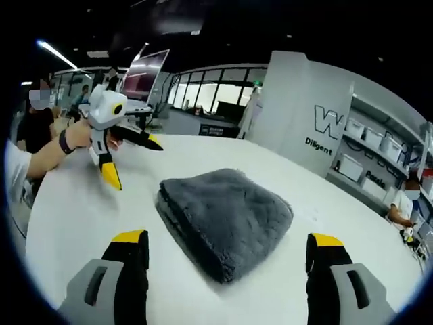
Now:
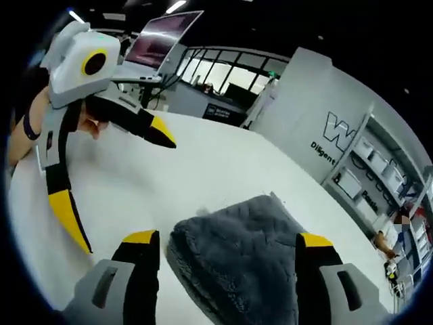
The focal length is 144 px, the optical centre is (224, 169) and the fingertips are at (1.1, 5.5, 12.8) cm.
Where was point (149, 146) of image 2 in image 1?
[148, 151]
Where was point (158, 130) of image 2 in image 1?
[152, 141]
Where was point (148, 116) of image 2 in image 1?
[146, 134]
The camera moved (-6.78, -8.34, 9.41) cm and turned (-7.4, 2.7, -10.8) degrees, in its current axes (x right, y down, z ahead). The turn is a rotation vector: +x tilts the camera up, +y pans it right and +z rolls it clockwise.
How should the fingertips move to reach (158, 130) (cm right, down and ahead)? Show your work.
Same point in image 1: (152, 141)
Lens distortion: too large to triangulate
Depth by eye ~ 16.5 cm
Right of the camera ~ -8.5 cm
Down from the camera ~ -5.0 cm
Offset = (right, down, depth) - fingertips = (-8.5, -5.0, 16.5) - (1.1, 5.5, 12.8) = (-9.6, -10.5, 3.7) cm
Between the fingers? no
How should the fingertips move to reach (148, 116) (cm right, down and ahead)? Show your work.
Same point in image 1: (146, 134)
Lens distortion: too large to triangulate
Depth by eye ~ 15.7 cm
Right of the camera ~ -9.9 cm
Down from the camera ~ -6.9 cm
Offset = (right, down, depth) - fingertips = (-9.9, -6.9, 15.7) - (1.1, 5.5, 12.8) = (-11.0, -12.4, 2.9) cm
Between the fingers? no
